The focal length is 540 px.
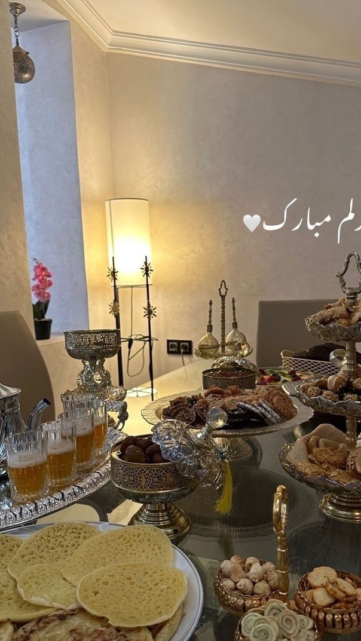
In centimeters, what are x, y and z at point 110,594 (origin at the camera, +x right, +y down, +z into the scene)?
(-8, 33, 63)

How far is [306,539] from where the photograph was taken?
862 mm

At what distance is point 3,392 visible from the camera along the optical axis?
1.09 meters

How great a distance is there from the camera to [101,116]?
412 cm

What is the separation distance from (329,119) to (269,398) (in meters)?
3.04

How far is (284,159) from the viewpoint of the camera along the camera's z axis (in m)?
3.84

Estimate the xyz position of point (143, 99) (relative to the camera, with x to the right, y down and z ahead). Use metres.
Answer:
(-0.28, -1.64, 4.13)

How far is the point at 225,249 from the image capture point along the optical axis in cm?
402

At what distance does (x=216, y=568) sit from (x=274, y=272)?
328 cm

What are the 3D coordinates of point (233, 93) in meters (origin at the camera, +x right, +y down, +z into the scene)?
(0.38, -1.60, 3.91)

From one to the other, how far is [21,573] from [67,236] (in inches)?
132

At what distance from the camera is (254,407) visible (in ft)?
3.86

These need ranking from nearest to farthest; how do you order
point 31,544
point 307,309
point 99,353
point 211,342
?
point 31,544
point 99,353
point 211,342
point 307,309

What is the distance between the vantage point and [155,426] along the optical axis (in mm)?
924

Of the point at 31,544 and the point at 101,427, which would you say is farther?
the point at 101,427

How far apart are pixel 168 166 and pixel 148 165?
0.55 ft

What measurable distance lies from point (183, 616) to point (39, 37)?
3943 millimetres

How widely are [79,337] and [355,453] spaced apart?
846 mm

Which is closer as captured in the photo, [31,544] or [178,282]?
[31,544]

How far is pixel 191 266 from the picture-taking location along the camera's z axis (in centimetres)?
412

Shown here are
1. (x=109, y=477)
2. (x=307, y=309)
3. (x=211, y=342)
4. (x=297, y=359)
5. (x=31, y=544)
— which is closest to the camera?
(x=31, y=544)

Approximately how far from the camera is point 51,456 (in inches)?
39.8

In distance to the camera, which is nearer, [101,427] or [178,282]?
[101,427]
